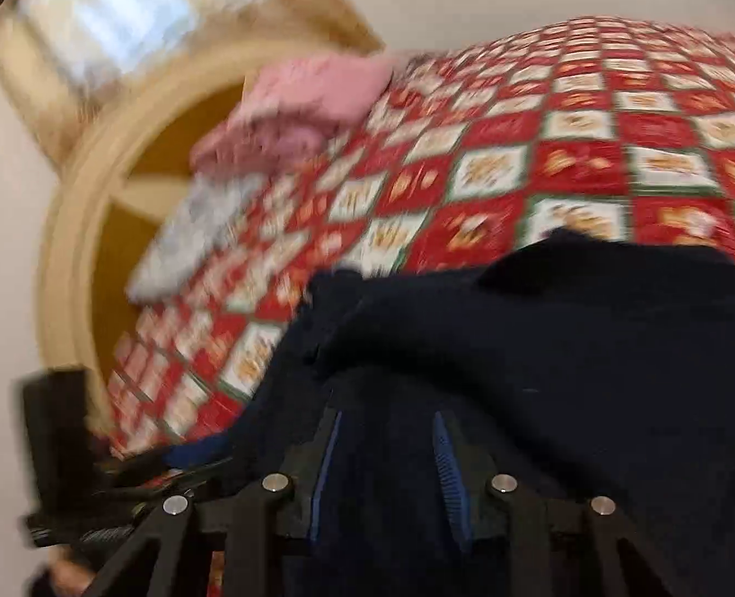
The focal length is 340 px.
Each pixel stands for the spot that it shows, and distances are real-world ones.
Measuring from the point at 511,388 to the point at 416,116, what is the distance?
0.575 m

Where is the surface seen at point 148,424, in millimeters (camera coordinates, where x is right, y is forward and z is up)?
(-334, 404, -179)

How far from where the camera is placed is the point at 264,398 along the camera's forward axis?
0.225 metres

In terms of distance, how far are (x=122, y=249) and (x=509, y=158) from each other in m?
0.974

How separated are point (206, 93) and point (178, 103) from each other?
10.6cm

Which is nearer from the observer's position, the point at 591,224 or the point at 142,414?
the point at 591,224

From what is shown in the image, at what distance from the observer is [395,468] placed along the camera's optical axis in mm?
149

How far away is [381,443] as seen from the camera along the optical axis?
161mm

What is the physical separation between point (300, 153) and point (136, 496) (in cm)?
77.1

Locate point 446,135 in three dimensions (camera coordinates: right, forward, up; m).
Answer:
(0.105, 0.419, 0.227)

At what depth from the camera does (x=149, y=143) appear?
0.791m

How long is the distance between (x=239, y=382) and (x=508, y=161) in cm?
35.7

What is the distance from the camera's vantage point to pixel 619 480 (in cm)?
9.0

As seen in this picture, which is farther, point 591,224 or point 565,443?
point 591,224

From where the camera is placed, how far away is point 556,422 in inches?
4.74

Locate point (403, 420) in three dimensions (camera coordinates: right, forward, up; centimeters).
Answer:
(1.8, 16.4, -6.2)

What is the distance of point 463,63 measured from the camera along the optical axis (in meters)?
0.756

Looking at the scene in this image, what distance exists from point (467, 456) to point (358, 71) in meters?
1.046

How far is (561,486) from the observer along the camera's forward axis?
0.344ft

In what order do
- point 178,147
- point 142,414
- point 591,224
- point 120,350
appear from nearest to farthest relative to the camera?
point 591,224 → point 142,414 → point 120,350 → point 178,147

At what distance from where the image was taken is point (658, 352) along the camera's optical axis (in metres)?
0.112

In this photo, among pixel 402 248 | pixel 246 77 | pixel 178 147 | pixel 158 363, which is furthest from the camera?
pixel 246 77

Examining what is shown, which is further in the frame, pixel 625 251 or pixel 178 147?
pixel 178 147
